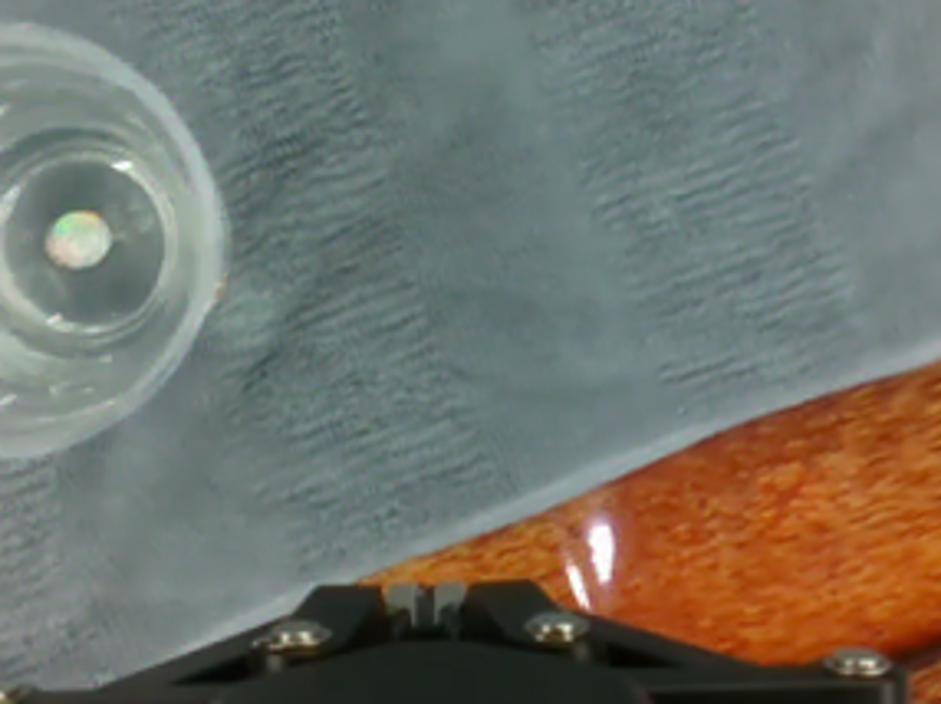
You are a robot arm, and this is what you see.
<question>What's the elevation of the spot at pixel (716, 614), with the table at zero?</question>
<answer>Its height is 0.0 cm.</answer>
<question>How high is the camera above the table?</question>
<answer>It's 44.9 cm up.</answer>
